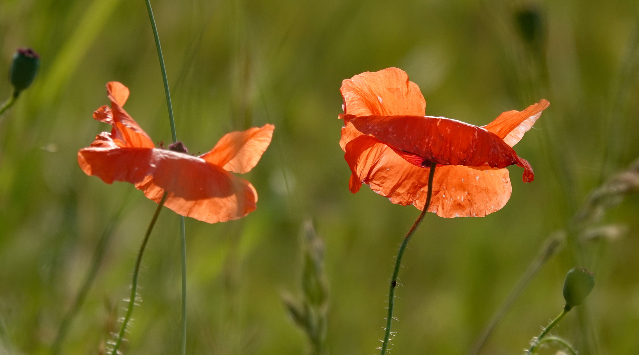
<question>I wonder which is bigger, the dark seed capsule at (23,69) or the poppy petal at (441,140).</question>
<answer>The poppy petal, in real size.</answer>
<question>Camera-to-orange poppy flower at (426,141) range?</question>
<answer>I'd say 233 millimetres.</answer>
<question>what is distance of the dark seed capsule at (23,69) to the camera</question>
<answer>Close to 254 millimetres.</answer>
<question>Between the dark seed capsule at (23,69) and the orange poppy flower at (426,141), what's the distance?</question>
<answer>Around 128 millimetres.</answer>
